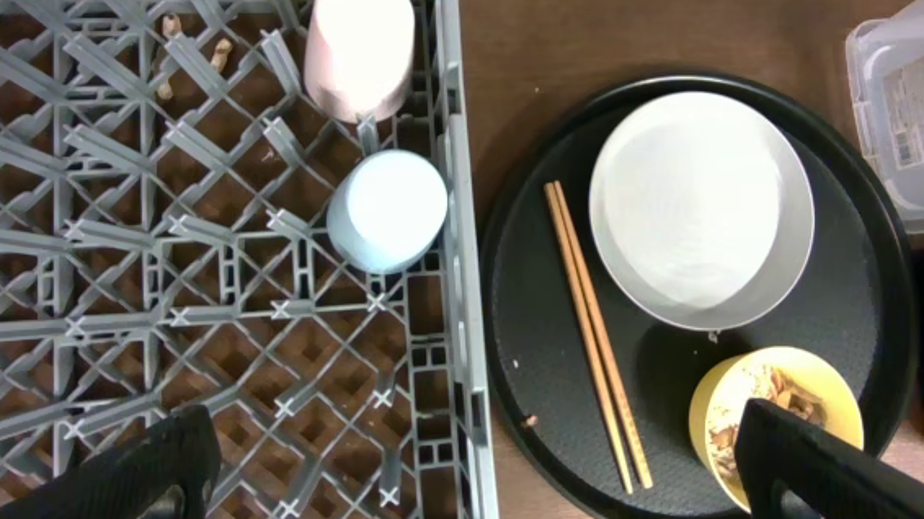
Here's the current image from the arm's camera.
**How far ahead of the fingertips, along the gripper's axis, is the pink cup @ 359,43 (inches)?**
about 10.0 in

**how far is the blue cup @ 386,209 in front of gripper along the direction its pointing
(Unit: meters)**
about 0.200 m

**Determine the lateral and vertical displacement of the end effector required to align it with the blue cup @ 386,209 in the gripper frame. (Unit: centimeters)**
5.2 cm to the left; 3.9 cm down

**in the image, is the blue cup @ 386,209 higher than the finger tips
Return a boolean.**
true

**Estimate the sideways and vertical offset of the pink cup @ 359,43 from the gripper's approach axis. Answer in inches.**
2.7 in to the left; 1.7 in up

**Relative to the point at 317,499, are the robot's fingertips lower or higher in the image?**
higher

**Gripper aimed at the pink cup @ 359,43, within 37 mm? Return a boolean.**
false

